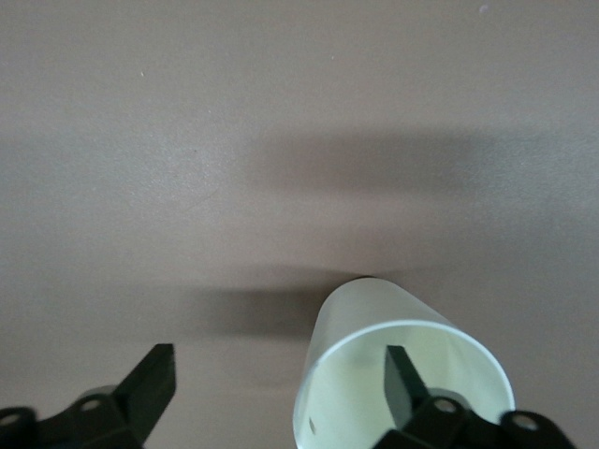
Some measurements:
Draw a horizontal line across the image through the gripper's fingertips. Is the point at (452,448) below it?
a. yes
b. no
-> a
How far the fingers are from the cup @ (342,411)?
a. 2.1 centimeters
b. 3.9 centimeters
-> b
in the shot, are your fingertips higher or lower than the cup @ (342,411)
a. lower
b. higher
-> b
